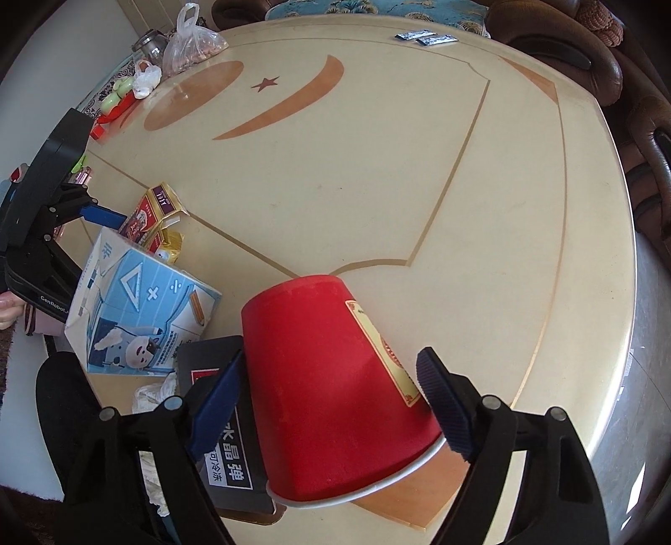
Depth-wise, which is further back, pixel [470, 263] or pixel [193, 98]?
Pixel [193, 98]

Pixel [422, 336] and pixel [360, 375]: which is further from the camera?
Pixel [422, 336]

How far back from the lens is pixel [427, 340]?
About 13.4 centimetres

